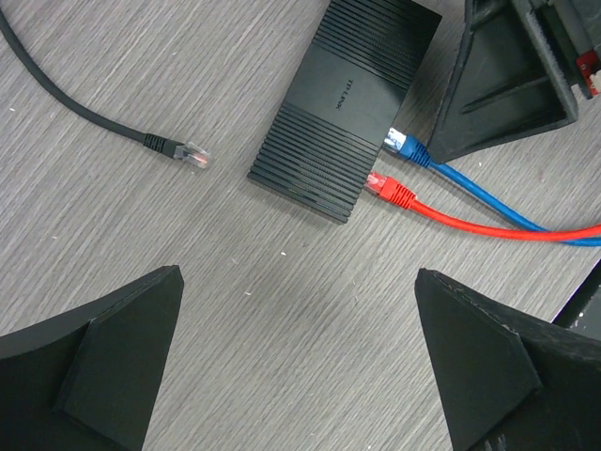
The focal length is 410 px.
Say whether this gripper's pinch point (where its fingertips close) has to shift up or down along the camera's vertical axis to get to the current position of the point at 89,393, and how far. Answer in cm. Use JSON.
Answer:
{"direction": "down", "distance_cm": 1.7}

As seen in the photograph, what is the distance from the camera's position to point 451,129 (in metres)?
0.225

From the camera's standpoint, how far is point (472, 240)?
0.886ft

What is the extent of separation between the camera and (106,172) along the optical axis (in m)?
0.260

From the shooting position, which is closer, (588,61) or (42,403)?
(42,403)

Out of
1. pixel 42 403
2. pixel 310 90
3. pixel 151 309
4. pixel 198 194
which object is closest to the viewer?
pixel 42 403

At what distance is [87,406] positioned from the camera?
8.6 centimetres

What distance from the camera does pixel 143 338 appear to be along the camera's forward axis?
11.4 cm

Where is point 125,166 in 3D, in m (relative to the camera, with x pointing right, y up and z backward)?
(-0.112, 0.038, -0.261)

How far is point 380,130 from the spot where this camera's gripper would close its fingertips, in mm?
129

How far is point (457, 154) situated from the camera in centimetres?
23.1

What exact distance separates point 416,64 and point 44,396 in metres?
0.242

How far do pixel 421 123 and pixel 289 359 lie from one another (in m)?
0.178

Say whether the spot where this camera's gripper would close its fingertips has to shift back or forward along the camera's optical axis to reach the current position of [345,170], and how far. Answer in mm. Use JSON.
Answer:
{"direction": "forward", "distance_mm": 92}

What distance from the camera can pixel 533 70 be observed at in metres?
0.190

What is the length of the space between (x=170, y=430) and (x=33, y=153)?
198mm

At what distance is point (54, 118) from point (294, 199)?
0.536 ft

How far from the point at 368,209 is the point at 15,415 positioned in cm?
22.6

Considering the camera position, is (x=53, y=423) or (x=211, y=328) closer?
(x=53, y=423)

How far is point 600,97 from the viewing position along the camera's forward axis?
27.4 centimetres

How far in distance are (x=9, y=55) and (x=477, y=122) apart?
288 mm

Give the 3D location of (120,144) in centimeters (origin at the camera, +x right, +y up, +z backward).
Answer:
(-11.5, 5.2, -26.1)

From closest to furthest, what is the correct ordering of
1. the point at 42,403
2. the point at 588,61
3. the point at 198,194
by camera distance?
the point at 42,403, the point at 588,61, the point at 198,194

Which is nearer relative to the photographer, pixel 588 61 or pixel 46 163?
pixel 588 61

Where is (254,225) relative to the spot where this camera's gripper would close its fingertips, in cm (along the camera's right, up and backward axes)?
(-2.9, 1.8, -11.5)

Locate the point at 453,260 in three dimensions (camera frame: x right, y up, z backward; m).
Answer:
(0.102, -0.024, -0.269)

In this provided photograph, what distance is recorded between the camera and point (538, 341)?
0.078 m
